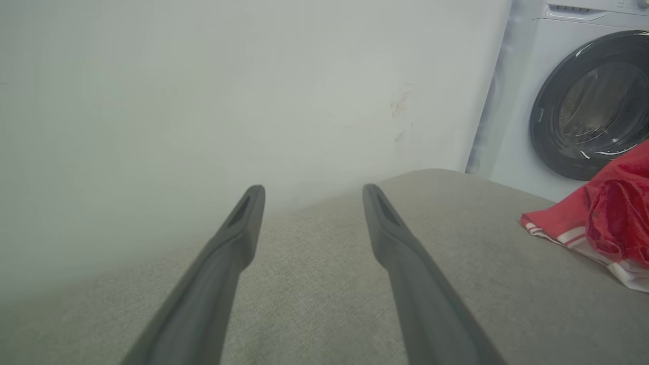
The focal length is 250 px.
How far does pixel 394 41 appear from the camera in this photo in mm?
585

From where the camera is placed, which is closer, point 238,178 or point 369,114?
point 238,178

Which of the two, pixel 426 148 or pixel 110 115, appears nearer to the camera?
pixel 110 115

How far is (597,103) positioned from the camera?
2.558 ft

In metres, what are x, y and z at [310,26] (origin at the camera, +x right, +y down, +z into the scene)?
(-0.023, -0.274, 0.454)

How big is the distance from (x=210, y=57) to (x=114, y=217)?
0.929ft

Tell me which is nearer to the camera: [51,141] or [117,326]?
[117,326]

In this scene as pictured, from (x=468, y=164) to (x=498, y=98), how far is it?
28.6 cm

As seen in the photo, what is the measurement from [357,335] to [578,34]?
3.625 feet

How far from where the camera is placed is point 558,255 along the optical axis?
268 mm

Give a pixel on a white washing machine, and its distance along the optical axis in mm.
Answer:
[583,101], 789 mm

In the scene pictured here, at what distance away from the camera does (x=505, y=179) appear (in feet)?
3.084

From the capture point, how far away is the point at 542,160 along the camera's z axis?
887 mm

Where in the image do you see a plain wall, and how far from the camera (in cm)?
(202,101), 38.7 cm

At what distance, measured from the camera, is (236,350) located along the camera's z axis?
0.535 ft

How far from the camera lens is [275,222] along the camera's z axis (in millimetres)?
333

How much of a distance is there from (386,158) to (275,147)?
1.156 feet

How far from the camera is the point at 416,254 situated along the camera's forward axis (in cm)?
7.0

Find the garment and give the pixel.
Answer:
(604, 223)

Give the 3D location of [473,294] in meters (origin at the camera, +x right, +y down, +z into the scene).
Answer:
(0.130, 0.105, 0.210)
